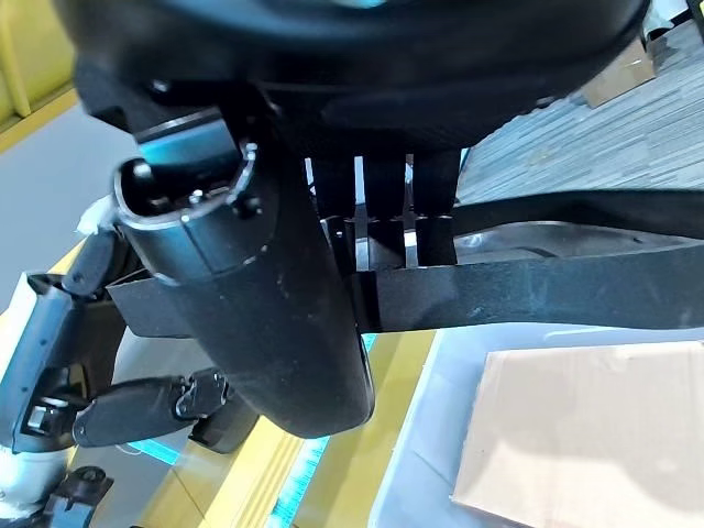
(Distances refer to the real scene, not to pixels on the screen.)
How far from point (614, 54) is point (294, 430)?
9.9 cm

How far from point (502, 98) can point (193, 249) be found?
5.4cm

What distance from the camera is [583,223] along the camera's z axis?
0.128m

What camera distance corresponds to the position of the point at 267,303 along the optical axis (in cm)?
6.3

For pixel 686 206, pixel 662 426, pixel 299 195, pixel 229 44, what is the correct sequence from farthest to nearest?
pixel 662 426 > pixel 686 206 > pixel 299 195 > pixel 229 44

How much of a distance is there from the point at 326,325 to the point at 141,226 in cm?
3.8

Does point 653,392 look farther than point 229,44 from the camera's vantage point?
Yes

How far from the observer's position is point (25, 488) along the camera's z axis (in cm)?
21.8

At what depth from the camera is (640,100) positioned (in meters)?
1.289

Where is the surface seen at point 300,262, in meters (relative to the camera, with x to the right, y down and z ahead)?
(-0.010, -0.002, 0.065)

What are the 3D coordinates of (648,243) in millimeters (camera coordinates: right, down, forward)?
(105, -10, 117)

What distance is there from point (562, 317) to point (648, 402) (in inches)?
16.98

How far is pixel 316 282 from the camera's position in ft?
0.224

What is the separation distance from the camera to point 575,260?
3.25 inches

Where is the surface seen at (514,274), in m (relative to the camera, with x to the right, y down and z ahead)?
(0.043, 0.000, 0.087)

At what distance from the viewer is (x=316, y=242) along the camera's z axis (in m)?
0.069

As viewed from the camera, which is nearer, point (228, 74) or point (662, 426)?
point (228, 74)

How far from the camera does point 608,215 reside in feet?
0.416

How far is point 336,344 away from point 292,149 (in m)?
0.042

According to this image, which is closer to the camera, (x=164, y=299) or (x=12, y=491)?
(x=164, y=299)

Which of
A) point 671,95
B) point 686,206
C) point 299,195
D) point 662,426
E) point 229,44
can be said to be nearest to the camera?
point 229,44

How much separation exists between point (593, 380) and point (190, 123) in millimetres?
546

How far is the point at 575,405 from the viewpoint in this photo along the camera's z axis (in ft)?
1.431
